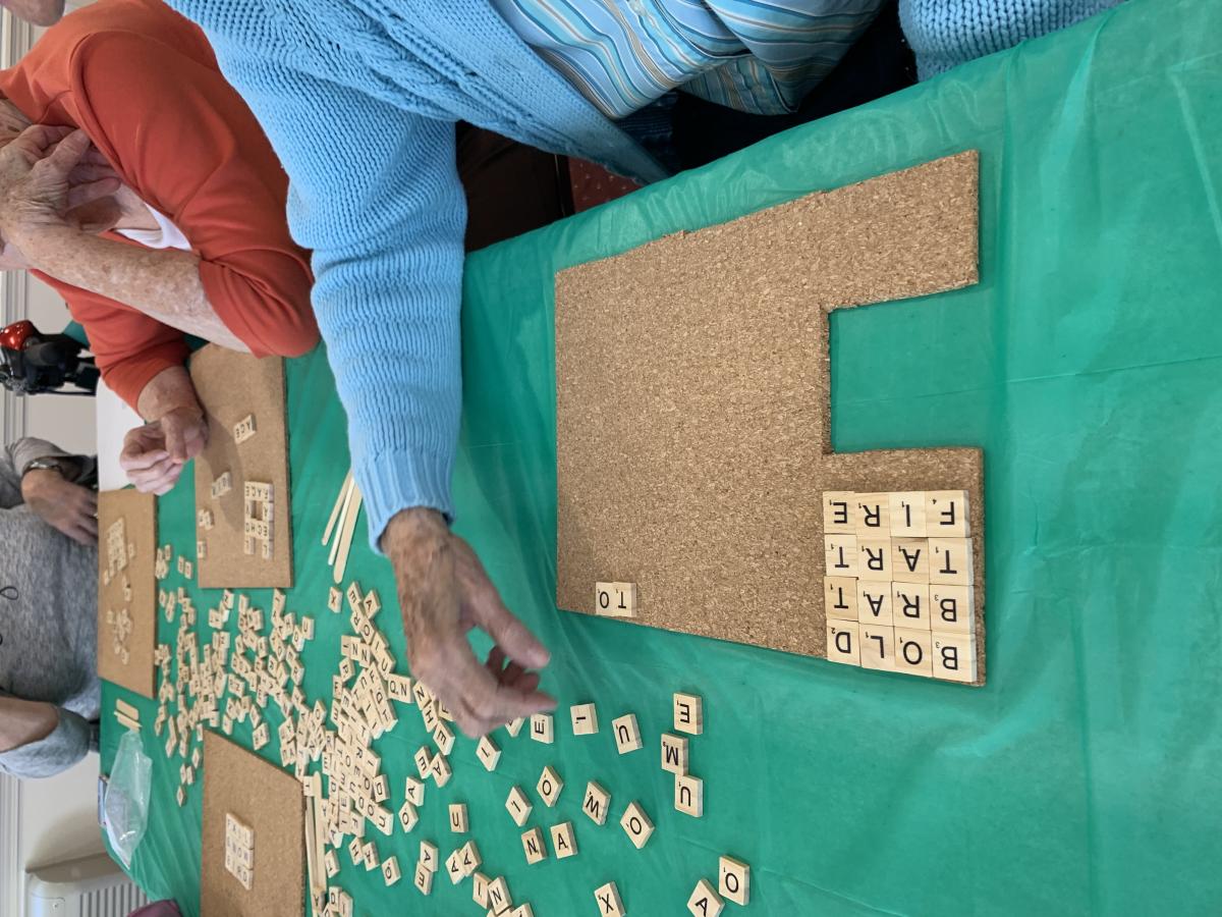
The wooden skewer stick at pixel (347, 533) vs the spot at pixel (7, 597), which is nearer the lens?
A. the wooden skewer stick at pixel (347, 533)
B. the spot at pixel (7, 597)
A
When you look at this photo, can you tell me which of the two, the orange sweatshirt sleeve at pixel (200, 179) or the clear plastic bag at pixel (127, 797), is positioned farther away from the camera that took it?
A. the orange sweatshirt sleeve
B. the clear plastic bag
B
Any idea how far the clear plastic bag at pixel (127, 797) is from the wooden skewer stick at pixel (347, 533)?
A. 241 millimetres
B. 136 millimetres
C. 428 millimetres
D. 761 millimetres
D
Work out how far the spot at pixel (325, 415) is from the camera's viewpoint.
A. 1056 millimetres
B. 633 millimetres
A
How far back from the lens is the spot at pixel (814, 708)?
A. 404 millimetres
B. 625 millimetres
B
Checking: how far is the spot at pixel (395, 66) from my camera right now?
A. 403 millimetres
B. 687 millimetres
B
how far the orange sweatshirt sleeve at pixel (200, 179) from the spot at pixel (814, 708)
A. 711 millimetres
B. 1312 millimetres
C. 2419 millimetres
A
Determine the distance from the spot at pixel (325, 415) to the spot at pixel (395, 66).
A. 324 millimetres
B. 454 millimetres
B
